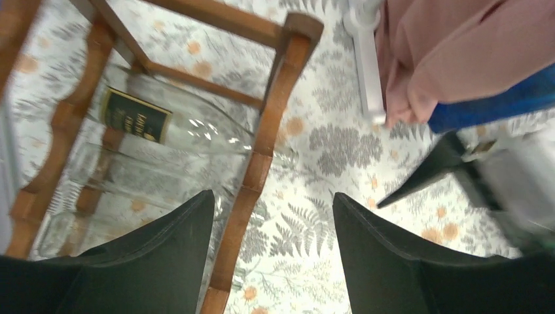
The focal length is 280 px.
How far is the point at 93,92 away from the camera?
0.30 metres

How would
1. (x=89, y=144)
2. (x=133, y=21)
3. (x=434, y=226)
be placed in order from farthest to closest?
(x=434, y=226) → (x=133, y=21) → (x=89, y=144)

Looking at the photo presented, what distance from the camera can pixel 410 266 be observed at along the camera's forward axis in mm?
62

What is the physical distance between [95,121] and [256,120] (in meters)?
0.25

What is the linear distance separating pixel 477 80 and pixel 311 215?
0.29 meters

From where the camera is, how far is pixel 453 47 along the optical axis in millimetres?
329

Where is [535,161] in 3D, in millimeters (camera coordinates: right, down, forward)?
(123, 1, 133)

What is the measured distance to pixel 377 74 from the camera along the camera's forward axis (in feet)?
1.57

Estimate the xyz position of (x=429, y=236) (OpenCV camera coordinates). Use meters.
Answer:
(0.264, 0.134, 0.490)

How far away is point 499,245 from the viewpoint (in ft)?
1.66

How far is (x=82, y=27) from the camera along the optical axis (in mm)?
439

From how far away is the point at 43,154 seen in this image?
0.42 m

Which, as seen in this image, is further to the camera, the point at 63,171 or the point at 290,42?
the point at 63,171

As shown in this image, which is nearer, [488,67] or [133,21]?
[488,67]

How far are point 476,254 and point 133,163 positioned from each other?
605 millimetres

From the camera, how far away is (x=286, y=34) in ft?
0.69

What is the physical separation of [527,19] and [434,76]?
140 mm
